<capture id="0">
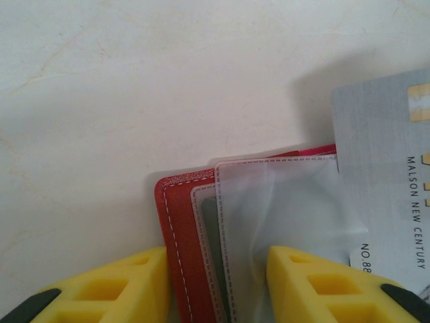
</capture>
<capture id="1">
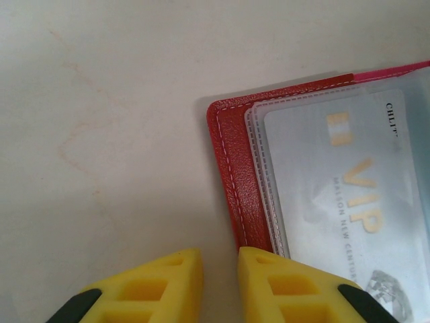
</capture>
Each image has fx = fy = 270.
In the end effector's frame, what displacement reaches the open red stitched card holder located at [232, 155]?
To get to the open red stitched card holder located at [232, 155]: 0.2 in right, 1.3 in up and 0.6 in forward.

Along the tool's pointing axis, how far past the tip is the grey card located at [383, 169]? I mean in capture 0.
0.4 in forward.

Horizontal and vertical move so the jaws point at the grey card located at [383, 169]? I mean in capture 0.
Adjust 2.2 in right and 1.2 in up.

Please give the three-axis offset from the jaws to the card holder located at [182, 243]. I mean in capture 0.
The move is 0.5 in left, 0.3 in up and 0.1 in back.

